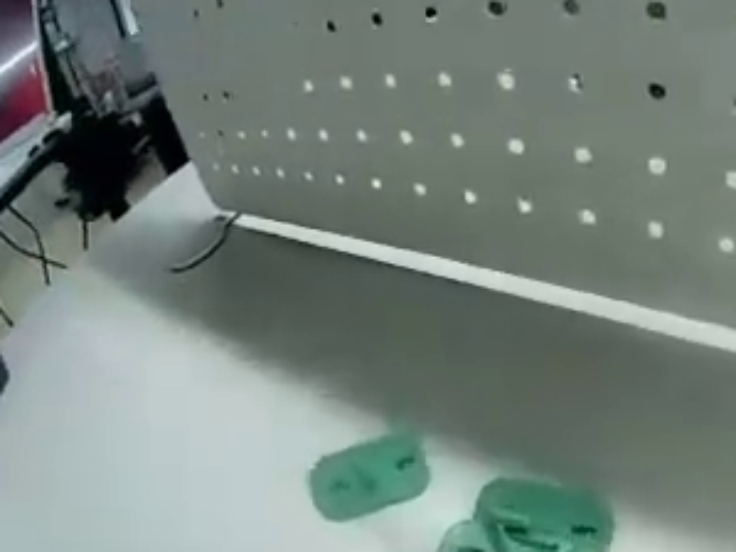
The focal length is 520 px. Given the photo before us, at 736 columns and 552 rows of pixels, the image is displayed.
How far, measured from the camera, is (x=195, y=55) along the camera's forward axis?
27.8 cm

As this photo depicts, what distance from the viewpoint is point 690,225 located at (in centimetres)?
14.8

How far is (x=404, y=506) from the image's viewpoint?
0.170 m

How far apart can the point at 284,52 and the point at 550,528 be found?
223 mm

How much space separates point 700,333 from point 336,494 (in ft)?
0.510

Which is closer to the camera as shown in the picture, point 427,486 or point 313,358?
point 427,486

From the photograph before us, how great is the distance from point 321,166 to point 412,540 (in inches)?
7.17

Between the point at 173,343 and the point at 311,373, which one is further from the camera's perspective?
the point at 173,343

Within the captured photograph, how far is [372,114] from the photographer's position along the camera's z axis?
0.710 feet

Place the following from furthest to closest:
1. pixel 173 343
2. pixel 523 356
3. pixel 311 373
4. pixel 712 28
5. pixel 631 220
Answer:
pixel 173 343, pixel 311 373, pixel 523 356, pixel 631 220, pixel 712 28

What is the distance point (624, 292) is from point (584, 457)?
70 mm

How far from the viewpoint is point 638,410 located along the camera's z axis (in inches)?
6.40

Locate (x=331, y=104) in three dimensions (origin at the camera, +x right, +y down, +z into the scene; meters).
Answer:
(-0.020, -0.077, 0.229)

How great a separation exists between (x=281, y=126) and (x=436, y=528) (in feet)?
0.673

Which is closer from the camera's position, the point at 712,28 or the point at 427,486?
the point at 712,28

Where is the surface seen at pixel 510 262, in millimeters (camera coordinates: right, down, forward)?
(61, -6, 219)

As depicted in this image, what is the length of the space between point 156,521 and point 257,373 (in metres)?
0.088

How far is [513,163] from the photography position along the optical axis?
0.184 metres

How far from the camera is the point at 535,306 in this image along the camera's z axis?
21.9 cm

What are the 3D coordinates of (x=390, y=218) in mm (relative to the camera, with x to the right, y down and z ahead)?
(10, -28, 256)

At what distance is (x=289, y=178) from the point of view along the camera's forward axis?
29.3 centimetres

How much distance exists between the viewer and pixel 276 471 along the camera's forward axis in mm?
201

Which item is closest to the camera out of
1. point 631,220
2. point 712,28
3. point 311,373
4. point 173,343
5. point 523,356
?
point 712,28
